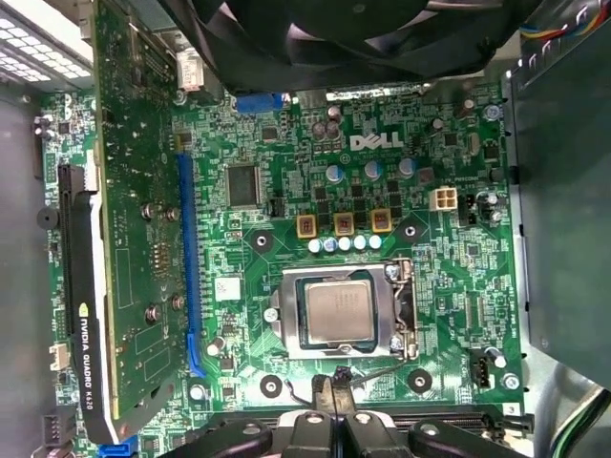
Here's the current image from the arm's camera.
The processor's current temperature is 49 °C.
Determine whether the cpu @ <339, 313> or pixel <440, 33> is closer to the camera. Tell me briefly.
Pixel <440, 33> is nearer.
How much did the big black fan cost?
The photo can't tell.
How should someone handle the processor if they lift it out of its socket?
Hold it by its edges and avoid touching the contacts underneath, after grounding yourself against static.
what's the real distance pixel <121, 427> to pixel <141, 349>
A rough figure will do. Tell me briefly.
It's about 0.03 m.
Is pixel <497, 100> more distant from the camera than 0.3 m? Yes or no?
No
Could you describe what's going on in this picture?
This is a look inside an open computer, with a green circuit board filling most of the view. A processor sits in a metal-framed socket near the middle, an expansion card stands on the left and a large black fan is at the top. A dark gripper reaches in from the bottom edge.
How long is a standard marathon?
A standard marathon is about 42.2 kilometres long.
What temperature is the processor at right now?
The processor is at 49 °C.
